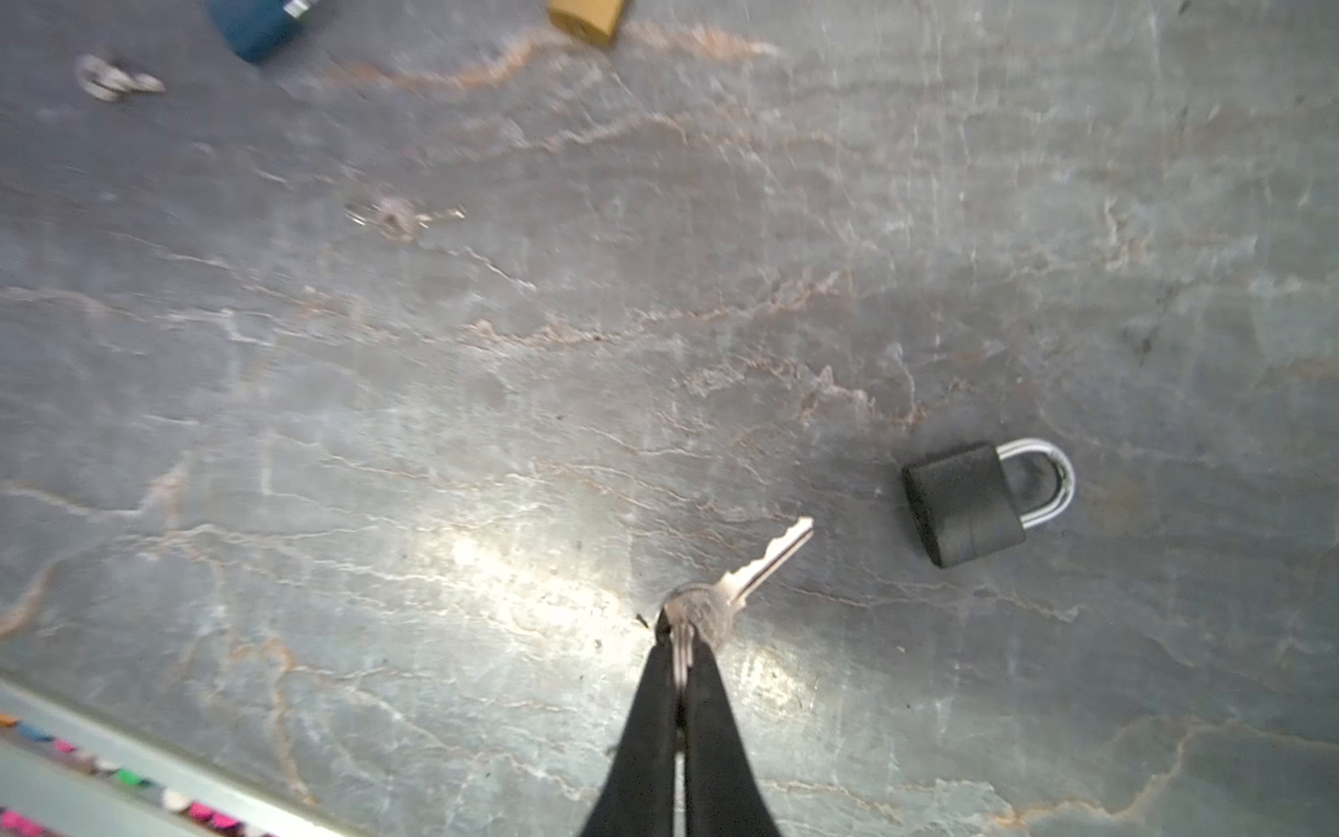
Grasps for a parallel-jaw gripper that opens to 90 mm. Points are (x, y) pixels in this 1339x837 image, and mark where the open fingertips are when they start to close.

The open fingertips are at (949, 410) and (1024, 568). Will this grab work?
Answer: Yes

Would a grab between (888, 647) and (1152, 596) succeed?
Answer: No

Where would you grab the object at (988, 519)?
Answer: [[958, 409], [1015, 574]]

